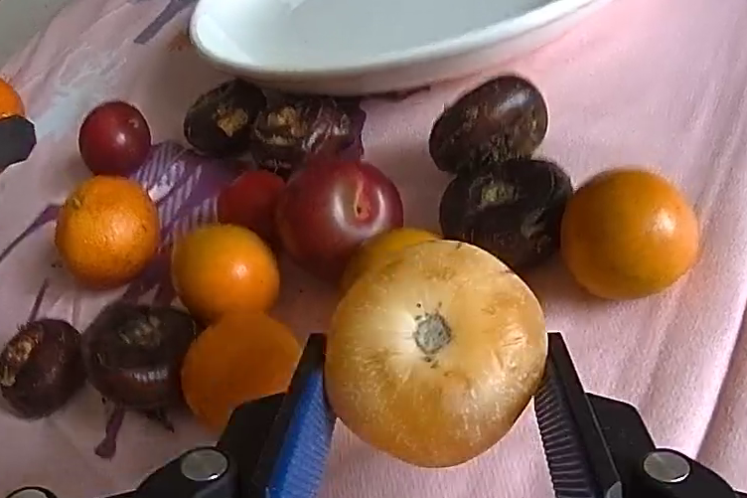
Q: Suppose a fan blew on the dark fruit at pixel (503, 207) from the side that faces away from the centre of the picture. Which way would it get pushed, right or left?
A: left
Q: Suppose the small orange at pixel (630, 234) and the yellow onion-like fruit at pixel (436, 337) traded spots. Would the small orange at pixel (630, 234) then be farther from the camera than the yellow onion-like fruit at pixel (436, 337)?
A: no
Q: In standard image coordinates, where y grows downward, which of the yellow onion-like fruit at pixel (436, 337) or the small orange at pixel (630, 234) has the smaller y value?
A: the small orange
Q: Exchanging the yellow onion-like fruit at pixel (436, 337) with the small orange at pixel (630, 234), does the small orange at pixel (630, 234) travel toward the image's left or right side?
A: left
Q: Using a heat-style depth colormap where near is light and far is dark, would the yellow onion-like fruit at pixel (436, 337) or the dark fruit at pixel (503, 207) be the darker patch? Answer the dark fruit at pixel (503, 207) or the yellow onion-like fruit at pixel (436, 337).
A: the dark fruit
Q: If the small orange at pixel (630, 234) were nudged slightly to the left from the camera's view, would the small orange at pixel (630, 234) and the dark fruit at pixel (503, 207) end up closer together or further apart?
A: closer together
